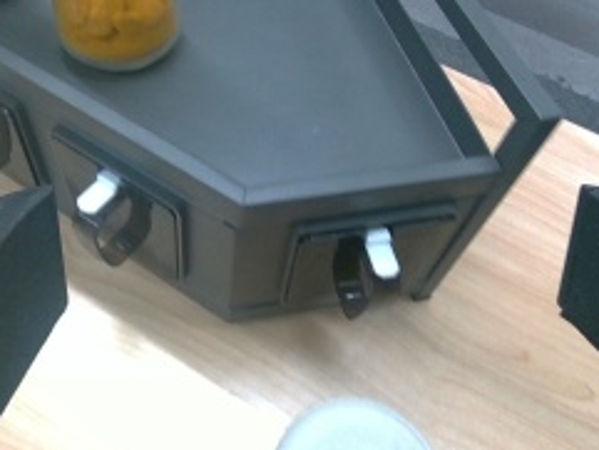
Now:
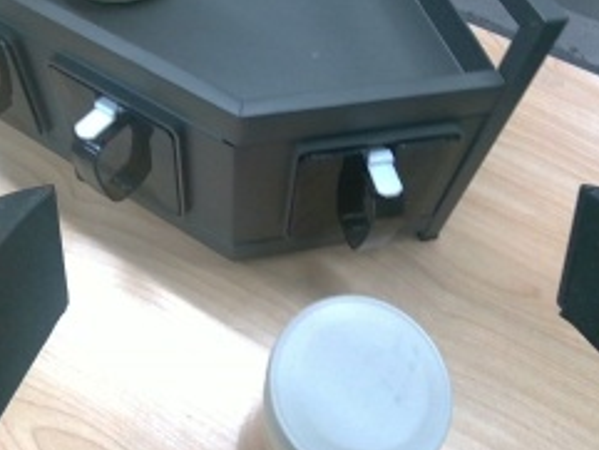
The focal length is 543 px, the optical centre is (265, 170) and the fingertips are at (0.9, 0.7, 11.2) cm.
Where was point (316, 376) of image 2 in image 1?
out of view
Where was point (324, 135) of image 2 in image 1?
[323, 217]
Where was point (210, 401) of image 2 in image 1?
out of view
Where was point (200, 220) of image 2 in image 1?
[197, 284]
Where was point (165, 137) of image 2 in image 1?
[167, 214]
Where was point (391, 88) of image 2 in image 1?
[391, 175]
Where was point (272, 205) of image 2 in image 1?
[269, 277]
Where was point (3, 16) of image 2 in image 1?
[7, 85]
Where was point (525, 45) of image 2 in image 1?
[523, 136]
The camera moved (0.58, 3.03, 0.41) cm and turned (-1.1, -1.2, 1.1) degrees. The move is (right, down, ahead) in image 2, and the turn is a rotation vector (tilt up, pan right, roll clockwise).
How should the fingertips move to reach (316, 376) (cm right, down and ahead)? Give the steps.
In image 1: out of view, so can't triangulate
Depth ≈ 15.5 cm
Right of the camera = (x - centre x) * depth / focal length = (316 - 265) * 15.5 / 543 = 1.5 cm
Down from the camera = (y - centre y) * depth / focal length = (376 - 170) * 15.5 / 543 = 5.9 cm
From the fingertips = (right, down, depth) - fingertips = (1.5, 5.9, 15.5) - (0.9, 0.7, 11.2) = (0.6, 5.2, 4.3) cm
Is that point where the fingertips would close? no
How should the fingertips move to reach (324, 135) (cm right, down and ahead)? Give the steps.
In image 1: (323, 217)
Lens distortion: small
Without the rotation = (323, 217) rotated by (1.1, 1.2, -1.1) degrees = (335, 205)
Shift in y = 205 - 135 = 70 px
Pixels from centre = 205 - 170 = 35 px
Depth = (focal length * move down - pixels from centre * move ahead) / shift = (543 * 3.03 - 35 * 0.41) / 70 = (1645.29 - 14.35) / 70 = 1630.94 / 70 = 23.3 cm
Right of the camera = (x - centre x) * depth / focal length = (324 - 265) * 23.3 / 543 = 2.5 cm
Down from the camera = (y - centre y) * depth / focal length = (135 - 170) * 23.3 / 543 = -1.5 cm
From the fingertips = (right, down, depth) - fingertips = (2.5, -1.5, 23.3) - (0.9, 0.7, 11.2) = (1.6, -2.2, 12.1) cm
Is that point where the fingertips would close? no
